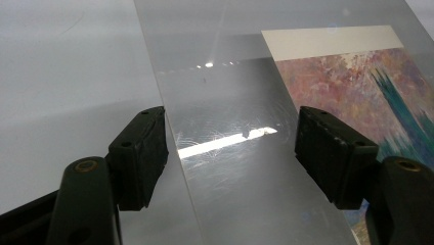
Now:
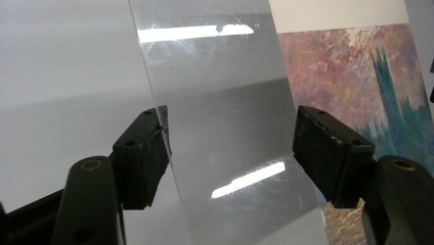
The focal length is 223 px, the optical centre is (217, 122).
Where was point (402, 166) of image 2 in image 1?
on the gripper
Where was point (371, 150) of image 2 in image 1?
on the gripper
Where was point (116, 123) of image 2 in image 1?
hidden
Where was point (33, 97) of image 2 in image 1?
[33, 119]
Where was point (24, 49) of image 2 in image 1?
[25, 59]
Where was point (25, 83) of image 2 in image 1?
[24, 101]
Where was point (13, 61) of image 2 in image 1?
[12, 74]
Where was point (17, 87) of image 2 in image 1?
[15, 106]
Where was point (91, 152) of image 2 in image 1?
hidden
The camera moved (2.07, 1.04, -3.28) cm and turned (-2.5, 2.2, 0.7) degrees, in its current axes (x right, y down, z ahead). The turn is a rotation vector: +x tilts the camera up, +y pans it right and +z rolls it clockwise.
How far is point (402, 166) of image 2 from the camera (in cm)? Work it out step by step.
Match in image 1: it moves with the camera, so can't triangulate
Depth ≈ 7.1 cm
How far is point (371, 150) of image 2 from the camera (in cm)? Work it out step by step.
Match in image 1: it moves with the camera, so can't triangulate
Depth ≈ 7.4 cm
